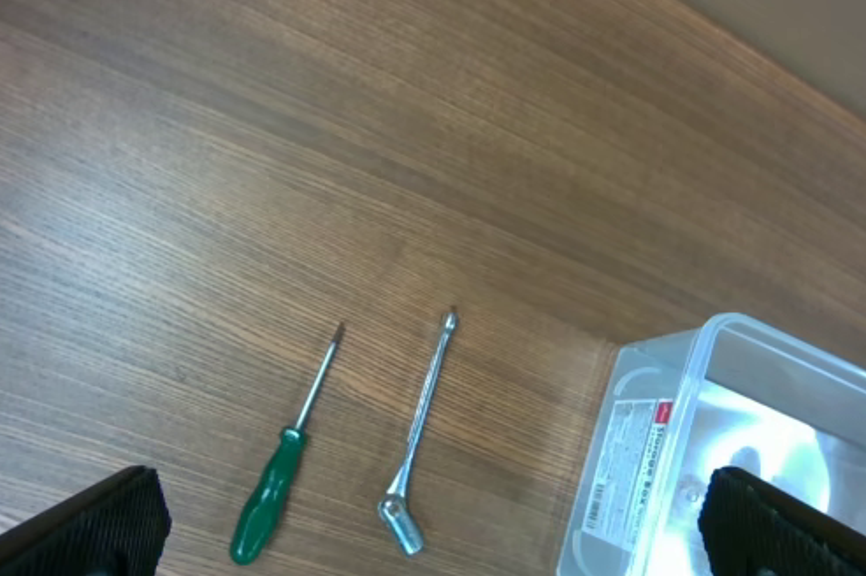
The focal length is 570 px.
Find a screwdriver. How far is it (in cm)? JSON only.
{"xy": [259, 518], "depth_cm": 30.5}
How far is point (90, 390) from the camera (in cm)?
30.2
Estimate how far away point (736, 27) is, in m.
0.458
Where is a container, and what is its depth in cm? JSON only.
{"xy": [728, 396], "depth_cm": 40.4}
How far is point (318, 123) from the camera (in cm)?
35.9
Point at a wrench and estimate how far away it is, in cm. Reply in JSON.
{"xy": [392, 504], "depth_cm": 32.7}
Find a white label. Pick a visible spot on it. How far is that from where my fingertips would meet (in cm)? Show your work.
Where the fingertips would meet: pixel (432, 495), depth ≈ 9.5 cm
White label: pixel (631, 446), depth ≈ 31.6 cm
Ahead = object depth - fingertip depth = 31.6 - 9.5 = 22.1 cm
Right of the fingertips ≈ 10.8 cm
Down from the fingertips ≈ 5.2 cm
Distance = sqrt(ahead^2 + right^2 + down^2) = sqrt(22.1^2 + 10.8^2 + 5.2^2) = 25.1 cm
